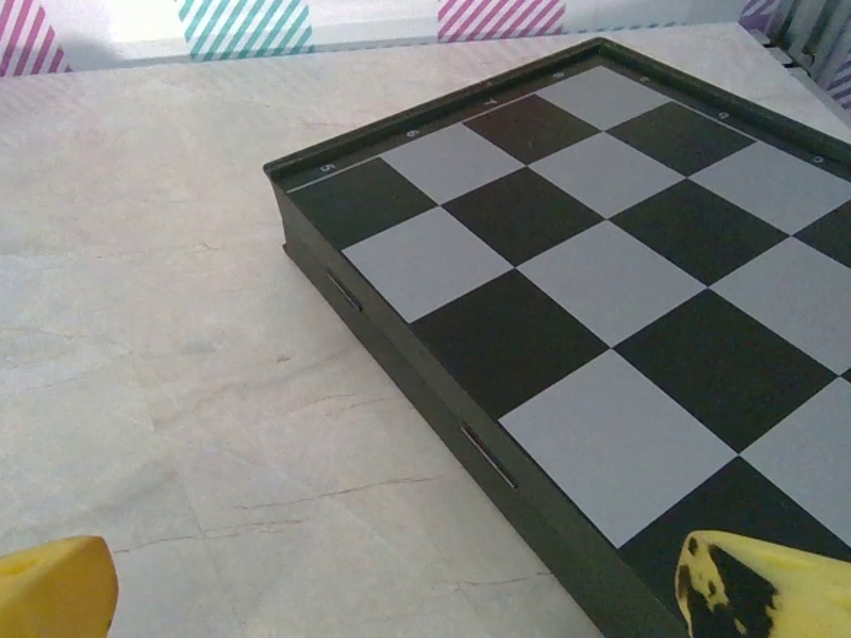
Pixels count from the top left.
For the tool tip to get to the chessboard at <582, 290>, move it 5.7 centimeters to the right, 1.3 centimeters up and 9.4 centimeters forward.
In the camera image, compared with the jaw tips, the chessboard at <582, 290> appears higher.
